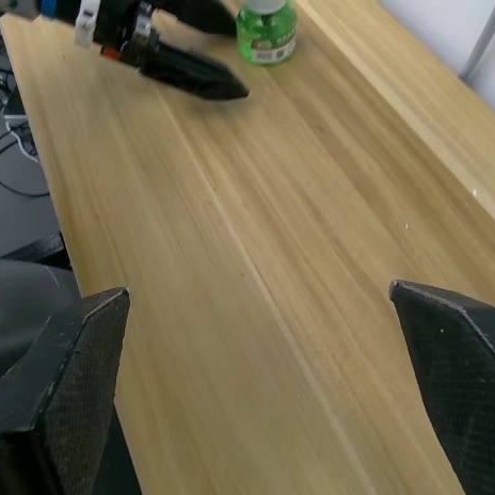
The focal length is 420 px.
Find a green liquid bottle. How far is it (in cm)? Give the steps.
Location: (266, 21)
Edge pixels: (237, 32), (294, 32)
Span in pixels = 294 − 237 = 57 px
Actual span ≈ 4.3 cm
Depth = focal length × actual span ÷ span in pixels = 420 × 4.3 ÷ 57 = 31.7 cm
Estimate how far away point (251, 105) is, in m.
0.31
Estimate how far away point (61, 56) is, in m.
0.36
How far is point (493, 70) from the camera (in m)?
0.28
